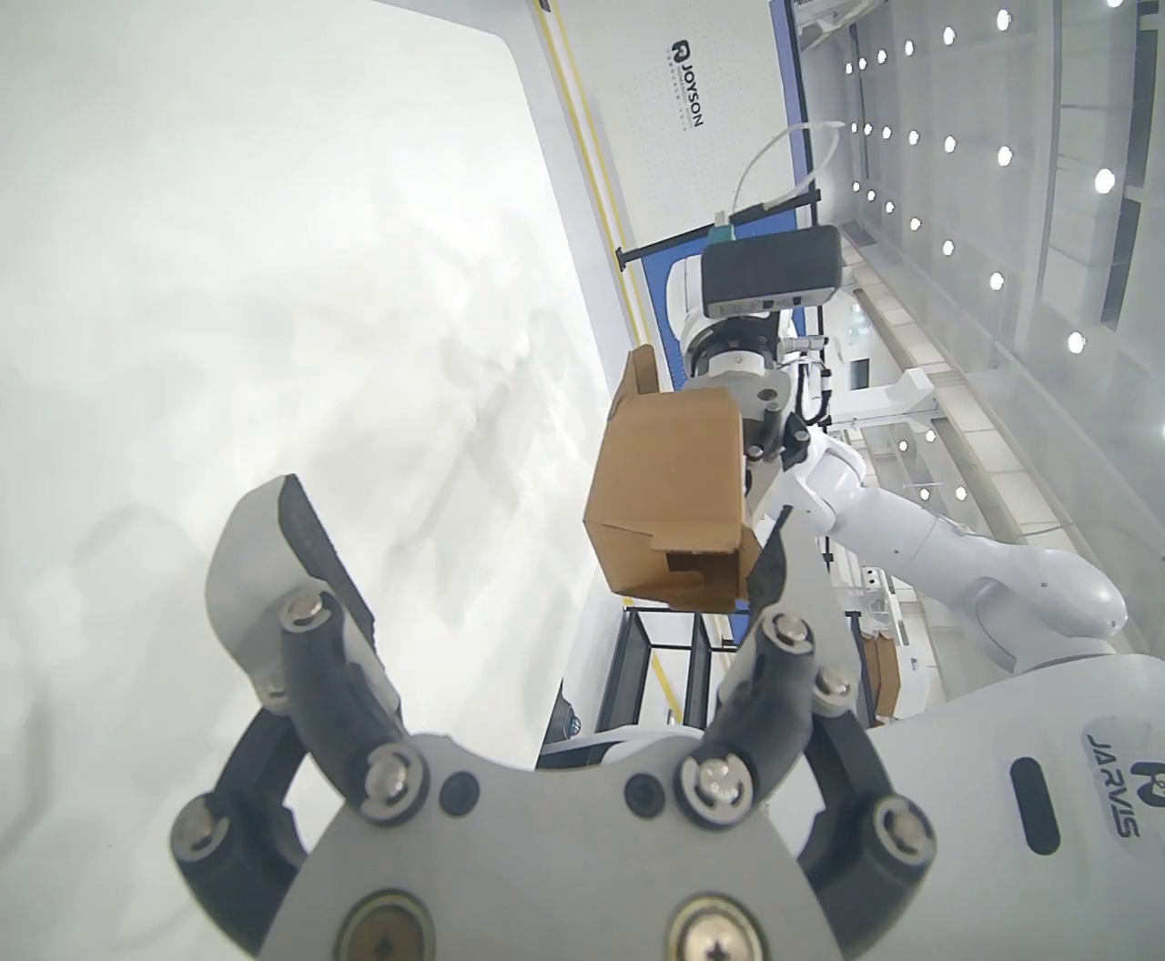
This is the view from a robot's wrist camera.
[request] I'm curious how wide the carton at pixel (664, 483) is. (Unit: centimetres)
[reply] 8.1 centimeters
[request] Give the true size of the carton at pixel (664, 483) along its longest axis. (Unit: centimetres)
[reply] 13.6 centimeters
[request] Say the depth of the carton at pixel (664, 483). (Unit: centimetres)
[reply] 22.4 centimeters
